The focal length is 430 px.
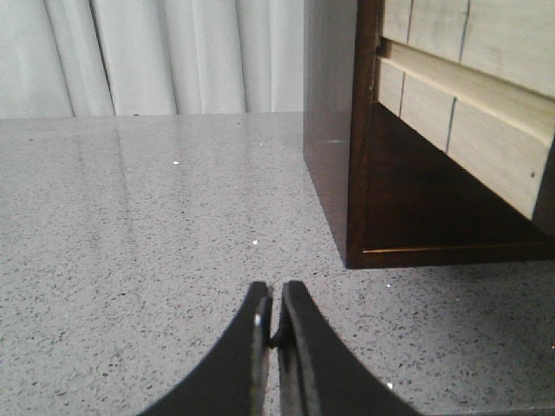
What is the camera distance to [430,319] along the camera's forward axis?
0.812ft

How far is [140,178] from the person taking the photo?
47.0cm

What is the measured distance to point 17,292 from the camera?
28.3cm

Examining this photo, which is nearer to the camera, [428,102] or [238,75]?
[428,102]

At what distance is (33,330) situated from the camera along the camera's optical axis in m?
0.25

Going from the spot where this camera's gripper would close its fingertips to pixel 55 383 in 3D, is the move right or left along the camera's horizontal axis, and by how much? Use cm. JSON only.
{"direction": "left", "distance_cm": 10.9}

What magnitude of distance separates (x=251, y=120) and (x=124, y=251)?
1.396 ft

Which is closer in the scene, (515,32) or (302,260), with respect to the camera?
(515,32)

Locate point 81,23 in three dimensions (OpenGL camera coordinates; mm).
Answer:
(-314, 267, -691)

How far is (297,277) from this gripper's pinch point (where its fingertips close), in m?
0.17

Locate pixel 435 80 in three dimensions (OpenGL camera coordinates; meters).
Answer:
(0.068, 0.048, -0.185)

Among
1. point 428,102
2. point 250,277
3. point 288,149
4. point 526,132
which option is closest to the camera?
point 526,132

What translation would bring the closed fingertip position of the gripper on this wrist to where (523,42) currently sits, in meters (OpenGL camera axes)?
(0.072, 0.077, -0.010)

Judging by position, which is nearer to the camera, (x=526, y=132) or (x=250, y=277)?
(x=526, y=132)

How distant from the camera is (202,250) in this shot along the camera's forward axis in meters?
0.33

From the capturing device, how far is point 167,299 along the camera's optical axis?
0.27 m

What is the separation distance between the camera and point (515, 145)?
132 mm

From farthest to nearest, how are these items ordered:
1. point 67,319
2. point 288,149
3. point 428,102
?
point 288,149
point 67,319
point 428,102

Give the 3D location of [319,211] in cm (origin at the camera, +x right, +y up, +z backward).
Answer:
(3.8, -1.8, -38.5)

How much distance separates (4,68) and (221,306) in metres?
0.69

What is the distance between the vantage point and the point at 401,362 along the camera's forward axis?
0.22m

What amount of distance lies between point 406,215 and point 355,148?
0.195 ft

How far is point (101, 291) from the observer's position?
0.920 feet

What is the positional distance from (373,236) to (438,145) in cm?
11.6

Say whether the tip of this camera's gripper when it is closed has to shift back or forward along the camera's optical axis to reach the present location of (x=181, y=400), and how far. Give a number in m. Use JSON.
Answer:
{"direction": "back", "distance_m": 0.054}

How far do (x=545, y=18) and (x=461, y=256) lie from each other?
0.21 metres

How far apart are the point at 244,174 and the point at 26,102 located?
500mm
